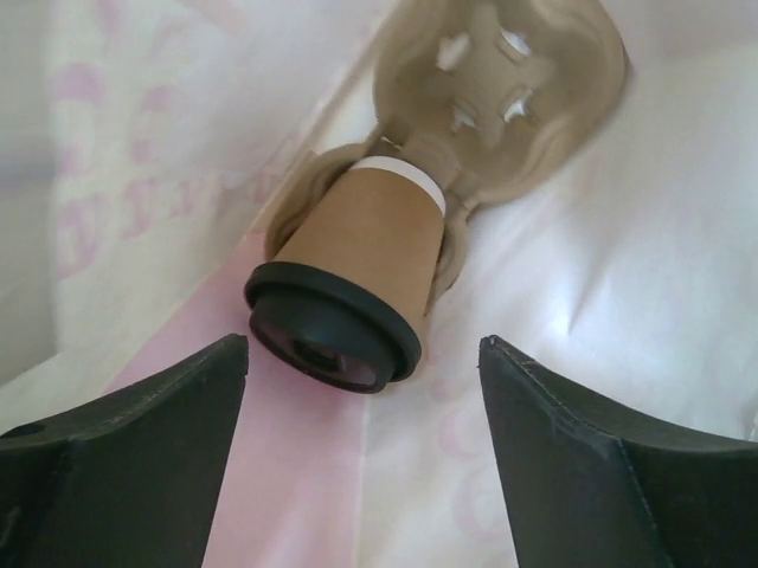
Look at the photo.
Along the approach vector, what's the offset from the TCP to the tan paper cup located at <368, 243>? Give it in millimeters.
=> Approx. 75mm.
